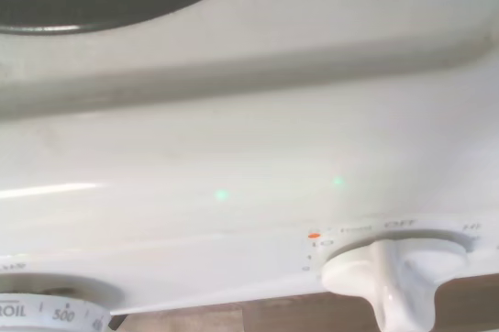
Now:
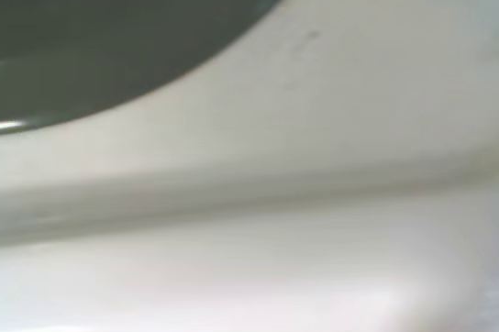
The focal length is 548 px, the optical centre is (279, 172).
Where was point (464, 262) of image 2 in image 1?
[447, 125]
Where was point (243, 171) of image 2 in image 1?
[274, 62]
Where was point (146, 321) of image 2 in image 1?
[201, 170]
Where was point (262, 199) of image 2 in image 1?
[289, 81]
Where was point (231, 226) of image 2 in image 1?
[265, 97]
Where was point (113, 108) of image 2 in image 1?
[172, 12]
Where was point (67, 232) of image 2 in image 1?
[141, 103]
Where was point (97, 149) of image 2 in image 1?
[160, 44]
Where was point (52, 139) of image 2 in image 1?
[126, 37]
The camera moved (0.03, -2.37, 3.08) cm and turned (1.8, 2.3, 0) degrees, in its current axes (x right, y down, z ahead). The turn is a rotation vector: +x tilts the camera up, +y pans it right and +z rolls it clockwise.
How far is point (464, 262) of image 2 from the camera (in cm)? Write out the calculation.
Match in image 1: (447, 125)
Lens distortion: small
Without the rotation = (447, 125) rotated by (-1.8, -2.3, 0) degrees = (423, 143)
Shift in y = 143 - 262 = -119 px
Pixels from centre = 143 - 172 = -29 px
Depth = (focal length * move down - pixels from centre * move ahead) / shift = (548 * (-2.37) - (-29) * 3.08) / (-119) = (-1298.76 - (-89.32)) / (-119) = -1209.44 / (-119) = 10.2 cm
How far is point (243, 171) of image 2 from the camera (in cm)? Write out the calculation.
Match in image 1: (274, 62)
Lens distortion: small
Without the rotation = (274, 62) rotated by (-1.8, -2.3, 0) degrees = (252, 80)
Shift in y = 80 - 171 = -91 px
Pixels from centre = 80 - 172 = -92 px
Depth = (focal length * move down - pixels from centre * move ahead) / shift = (548 * (-2.37) - (-92) * 3.08) / (-91) = (-1298.76 - (-283.36)) / (-91) = -1015.4 / (-91) = 11.2 cm
